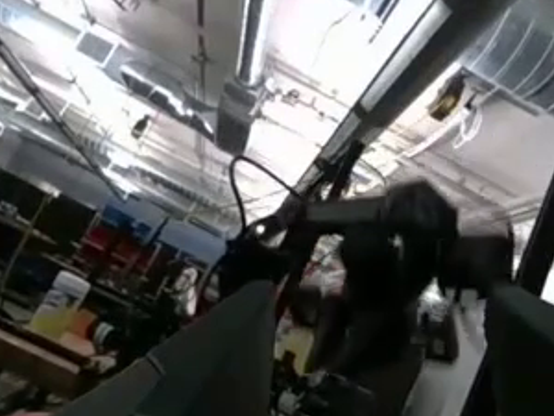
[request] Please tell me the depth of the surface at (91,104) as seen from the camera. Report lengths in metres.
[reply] 5.944
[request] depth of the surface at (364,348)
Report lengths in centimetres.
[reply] 54.7
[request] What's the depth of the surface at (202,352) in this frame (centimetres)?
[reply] 7.7
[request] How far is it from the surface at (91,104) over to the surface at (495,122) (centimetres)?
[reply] 381.2
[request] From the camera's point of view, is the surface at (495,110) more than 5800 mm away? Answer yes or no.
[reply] No.
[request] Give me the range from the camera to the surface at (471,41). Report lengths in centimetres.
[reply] 215.8
